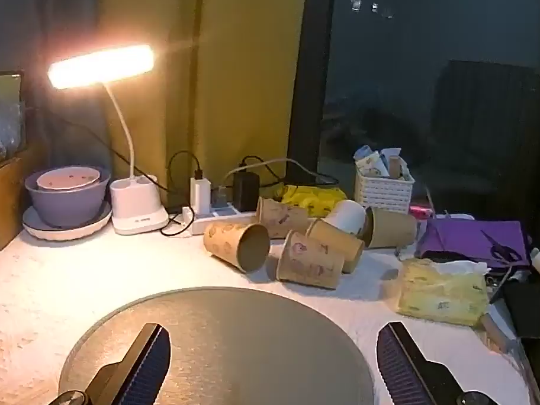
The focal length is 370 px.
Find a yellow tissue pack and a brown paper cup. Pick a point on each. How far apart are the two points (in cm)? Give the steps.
Yellow tissue pack: at (431, 291), depth ≈ 42.0 cm
Brown paper cup: at (241, 245), depth ≈ 51.4 cm
Difference in the image plane ≈ 24.8 cm
Depth difference = 51.4 - 42.0 = 9.4 cm
Total distance = √(difference in the image plane² + depth difference²) = √(24.8² + 9.4²) = 26.5 cm
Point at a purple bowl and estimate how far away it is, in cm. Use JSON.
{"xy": [73, 208], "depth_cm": 55.0}
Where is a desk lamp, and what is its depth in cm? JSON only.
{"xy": [135, 199], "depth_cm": 62.0}
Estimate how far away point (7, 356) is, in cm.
30.5
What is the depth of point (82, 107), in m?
0.60
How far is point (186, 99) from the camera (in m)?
0.63
